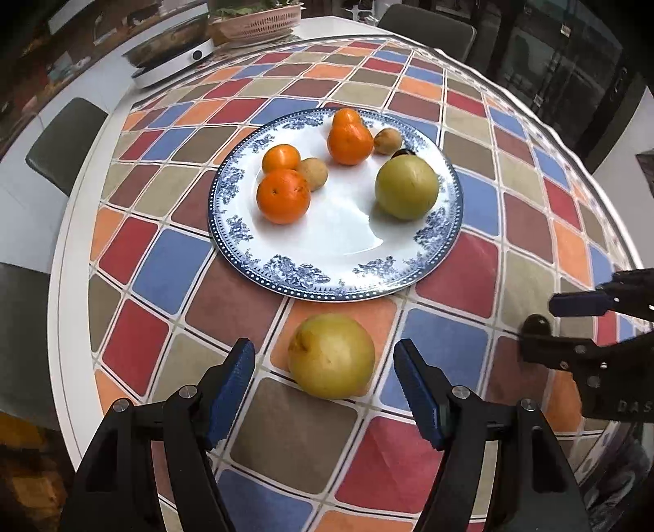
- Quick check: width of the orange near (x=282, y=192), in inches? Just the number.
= 1.5
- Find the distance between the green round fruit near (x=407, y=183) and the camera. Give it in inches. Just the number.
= 6.0
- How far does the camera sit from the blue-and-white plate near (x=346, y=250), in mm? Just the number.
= 177
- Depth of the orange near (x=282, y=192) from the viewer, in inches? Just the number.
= 6.5
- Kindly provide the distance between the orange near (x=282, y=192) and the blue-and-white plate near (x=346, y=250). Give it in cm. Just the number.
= 6.0
